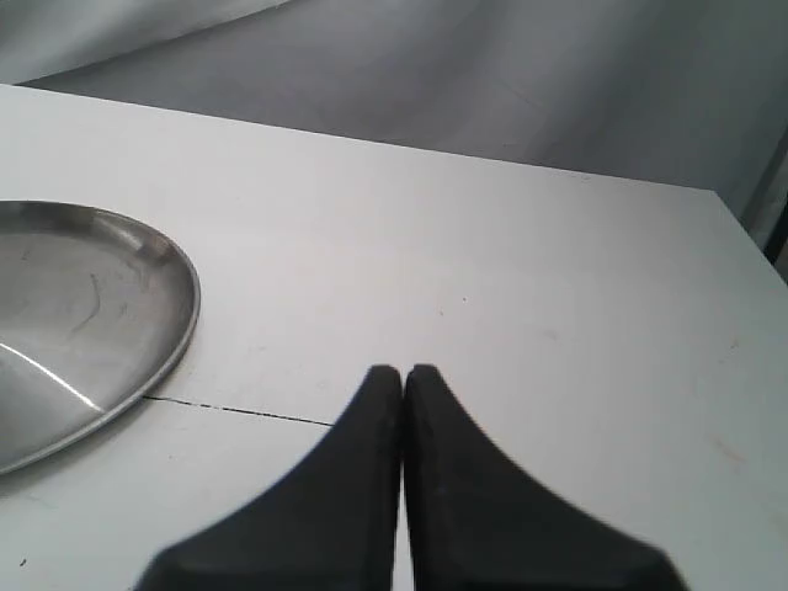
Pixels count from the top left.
The plate seen at (100, 292) within 5.6 inches of the fingers' ends?
no
